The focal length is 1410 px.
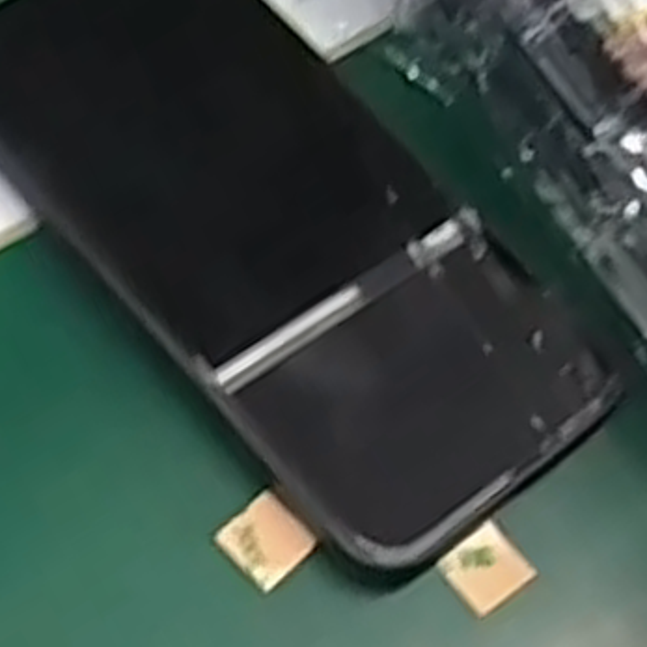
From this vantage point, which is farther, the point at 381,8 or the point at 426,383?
the point at 381,8

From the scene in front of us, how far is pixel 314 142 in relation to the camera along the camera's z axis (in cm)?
32.5

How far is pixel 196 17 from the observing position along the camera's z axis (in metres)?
0.34

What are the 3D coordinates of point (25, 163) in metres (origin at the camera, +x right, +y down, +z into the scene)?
(-0.066, -0.036, 0.309)

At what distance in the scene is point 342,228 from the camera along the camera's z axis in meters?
0.31

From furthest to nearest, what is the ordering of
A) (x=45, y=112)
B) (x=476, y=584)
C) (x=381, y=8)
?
(x=381, y=8) > (x=45, y=112) > (x=476, y=584)

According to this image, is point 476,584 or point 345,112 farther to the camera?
point 345,112

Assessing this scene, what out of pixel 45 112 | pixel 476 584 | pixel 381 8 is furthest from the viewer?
pixel 381 8

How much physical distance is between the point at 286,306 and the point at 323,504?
0.05 metres

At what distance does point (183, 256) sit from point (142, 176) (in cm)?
2.2

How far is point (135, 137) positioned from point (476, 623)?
0.13 m

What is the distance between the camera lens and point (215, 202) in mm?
313

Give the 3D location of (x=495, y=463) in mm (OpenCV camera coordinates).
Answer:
(35, 28, 288)

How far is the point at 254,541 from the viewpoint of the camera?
0.28m

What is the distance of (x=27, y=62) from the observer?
1.047 ft

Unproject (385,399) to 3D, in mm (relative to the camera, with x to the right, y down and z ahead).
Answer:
(12, 16, 291)

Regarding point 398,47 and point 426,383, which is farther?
point 398,47

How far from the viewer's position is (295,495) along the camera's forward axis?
0.28 m

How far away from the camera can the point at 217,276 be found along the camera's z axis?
304mm

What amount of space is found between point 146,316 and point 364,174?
0.06 meters

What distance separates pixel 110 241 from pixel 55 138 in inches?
1.20

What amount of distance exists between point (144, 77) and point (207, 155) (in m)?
0.03

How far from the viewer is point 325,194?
319mm
